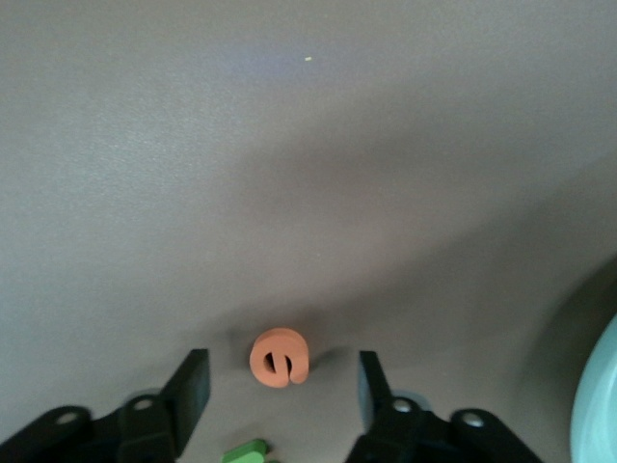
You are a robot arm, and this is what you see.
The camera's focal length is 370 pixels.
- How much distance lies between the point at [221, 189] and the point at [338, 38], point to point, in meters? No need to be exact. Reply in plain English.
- The 3D distance between the point at [221, 189] and the point at [338, 38] comes to 0.07 meters.
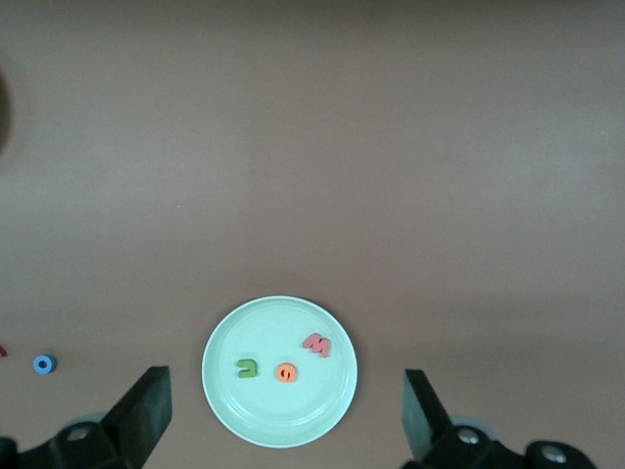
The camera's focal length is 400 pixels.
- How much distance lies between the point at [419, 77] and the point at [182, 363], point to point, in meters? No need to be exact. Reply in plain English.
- The 3D distance between the point at [419, 77] and the point at [182, 363] comes to 0.49 meters.
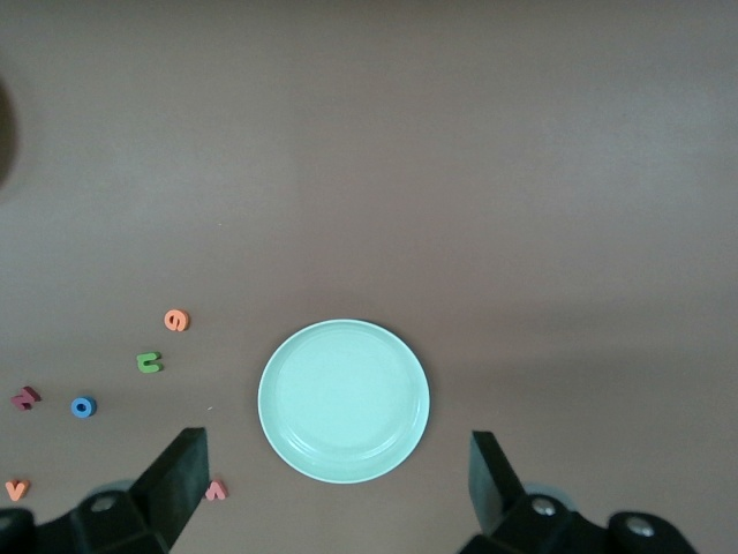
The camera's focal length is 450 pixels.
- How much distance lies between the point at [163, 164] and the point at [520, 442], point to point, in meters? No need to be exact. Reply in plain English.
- The 3D distance between the point at [163, 164] and the point at [520, 442] comes to 0.54 meters.
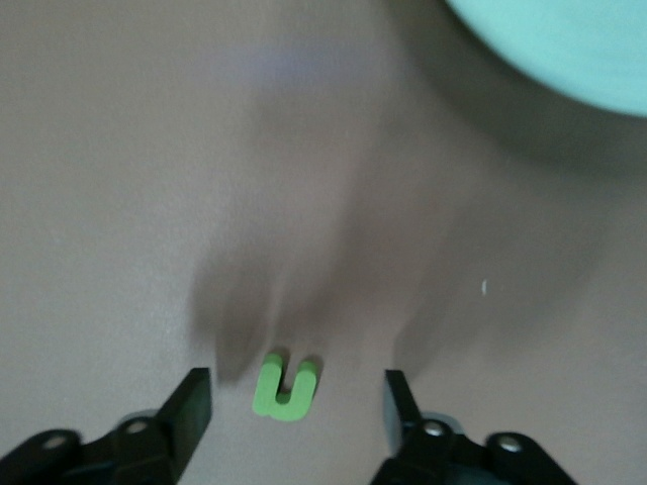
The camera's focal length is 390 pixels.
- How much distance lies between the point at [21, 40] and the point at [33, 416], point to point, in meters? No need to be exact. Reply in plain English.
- The 3D distance between the point at [21, 40] and the point at [33, 416] comes to 0.15 meters.
